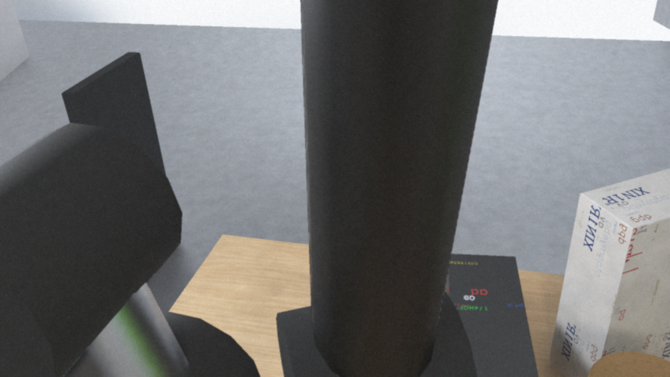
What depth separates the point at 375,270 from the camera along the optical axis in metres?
0.300

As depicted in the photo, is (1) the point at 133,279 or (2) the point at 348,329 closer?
(1) the point at 133,279

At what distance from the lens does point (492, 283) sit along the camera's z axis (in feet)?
2.064

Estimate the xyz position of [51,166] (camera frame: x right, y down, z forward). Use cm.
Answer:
(-13.2, -1.0, 28.7)

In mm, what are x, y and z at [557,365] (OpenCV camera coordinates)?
(227, 180, 628)

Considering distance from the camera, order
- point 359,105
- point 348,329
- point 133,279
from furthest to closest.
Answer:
point 348,329, point 133,279, point 359,105

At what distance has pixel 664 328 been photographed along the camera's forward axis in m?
0.577

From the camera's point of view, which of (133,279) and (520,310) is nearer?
(133,279)

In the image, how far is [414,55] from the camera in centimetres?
22.3

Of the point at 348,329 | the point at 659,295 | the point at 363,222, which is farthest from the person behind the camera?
the point at 659,295

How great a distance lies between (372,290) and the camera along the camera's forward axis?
310 millimetres

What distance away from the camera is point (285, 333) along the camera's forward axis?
1.282 feet

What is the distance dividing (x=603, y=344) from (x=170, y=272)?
6.502ft

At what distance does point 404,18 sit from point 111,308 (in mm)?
190

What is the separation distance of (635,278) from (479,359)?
0.486 ft

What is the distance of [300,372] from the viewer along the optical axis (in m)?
0.372

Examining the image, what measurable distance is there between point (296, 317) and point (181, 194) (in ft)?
8.228

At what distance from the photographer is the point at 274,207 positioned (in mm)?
2691

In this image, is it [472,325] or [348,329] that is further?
[472,325]

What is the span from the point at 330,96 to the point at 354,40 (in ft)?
0.094

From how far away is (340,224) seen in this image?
0.948 feet

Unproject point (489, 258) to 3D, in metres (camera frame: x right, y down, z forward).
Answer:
(0.167, 0.076, 0.665)

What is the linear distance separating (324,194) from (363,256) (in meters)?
0.036
